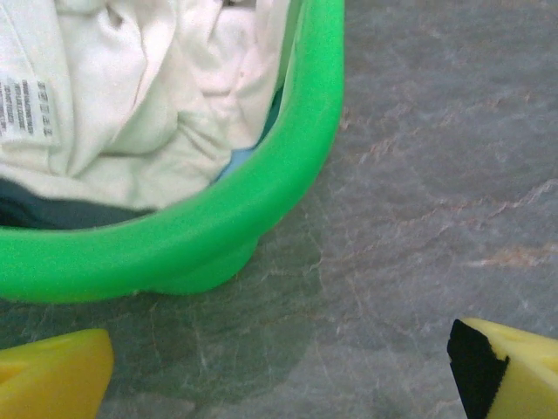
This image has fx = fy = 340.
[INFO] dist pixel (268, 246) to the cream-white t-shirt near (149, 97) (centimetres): 10
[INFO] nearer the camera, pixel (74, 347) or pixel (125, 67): pixel (74, 347)
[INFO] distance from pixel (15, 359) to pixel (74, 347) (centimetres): 1
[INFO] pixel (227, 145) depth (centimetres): 18
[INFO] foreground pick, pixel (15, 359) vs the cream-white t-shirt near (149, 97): pixel (15, 359)
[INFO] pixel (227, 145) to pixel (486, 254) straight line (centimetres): 14
